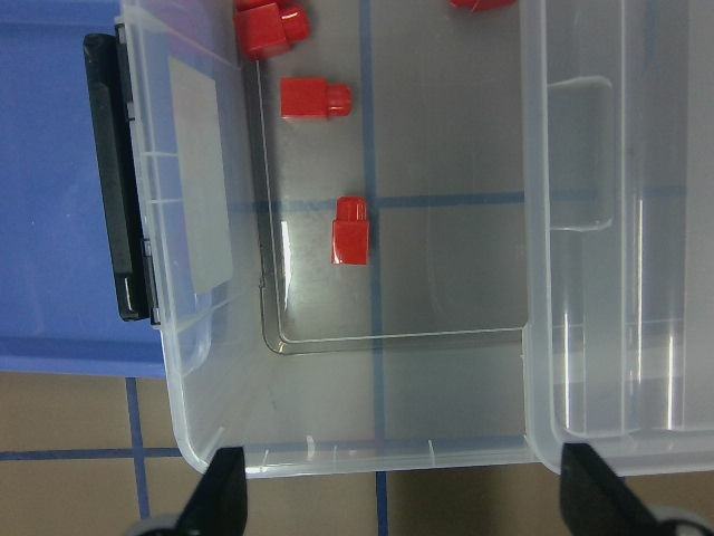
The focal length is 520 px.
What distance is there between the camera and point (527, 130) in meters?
0.462

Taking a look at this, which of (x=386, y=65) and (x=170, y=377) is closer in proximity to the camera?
(x=170, y=377)

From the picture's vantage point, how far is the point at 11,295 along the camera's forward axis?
19.18 inches

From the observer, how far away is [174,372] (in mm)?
325

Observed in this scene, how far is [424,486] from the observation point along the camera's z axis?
519 mm

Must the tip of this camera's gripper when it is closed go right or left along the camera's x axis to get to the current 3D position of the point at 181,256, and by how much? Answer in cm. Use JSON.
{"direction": "left", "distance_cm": 12.5}

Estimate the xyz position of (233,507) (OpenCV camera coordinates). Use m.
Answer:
(-0.032, 0.061, 0.132)

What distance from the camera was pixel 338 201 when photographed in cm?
45.1

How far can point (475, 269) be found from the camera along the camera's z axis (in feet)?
1.586

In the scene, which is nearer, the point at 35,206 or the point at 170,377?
the point at 170,377

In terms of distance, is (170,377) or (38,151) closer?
(170,377)

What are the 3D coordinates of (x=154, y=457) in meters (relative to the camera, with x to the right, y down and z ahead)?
(-0.205, 0.186, 0.515)

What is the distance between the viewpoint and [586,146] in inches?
18.27

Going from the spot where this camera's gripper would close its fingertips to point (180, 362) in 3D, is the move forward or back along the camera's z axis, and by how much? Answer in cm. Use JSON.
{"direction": "forward", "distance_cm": 16.4}

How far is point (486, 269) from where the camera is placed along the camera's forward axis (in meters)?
0.483

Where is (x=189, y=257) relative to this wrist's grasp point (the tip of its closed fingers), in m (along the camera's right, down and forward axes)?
(-0.123, -0.066, 0.175)

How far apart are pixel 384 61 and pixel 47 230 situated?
1.128ft

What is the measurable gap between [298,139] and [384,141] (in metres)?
0.077

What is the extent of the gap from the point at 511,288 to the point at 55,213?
1.405 feet

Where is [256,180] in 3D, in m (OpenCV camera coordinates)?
(-0.095, -0.082, 0.471)

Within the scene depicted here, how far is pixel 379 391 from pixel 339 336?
6.7 cm

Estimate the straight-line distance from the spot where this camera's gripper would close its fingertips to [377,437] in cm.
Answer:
36.6

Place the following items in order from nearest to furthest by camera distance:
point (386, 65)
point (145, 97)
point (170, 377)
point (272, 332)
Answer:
point (145, 97) < point (170, 377) < point (386, 65) < point (272, 332)

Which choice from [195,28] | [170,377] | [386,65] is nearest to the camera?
[170,377]

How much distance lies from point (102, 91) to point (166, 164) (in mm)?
63

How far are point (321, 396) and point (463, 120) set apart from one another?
291mm

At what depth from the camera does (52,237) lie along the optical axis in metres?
0.479
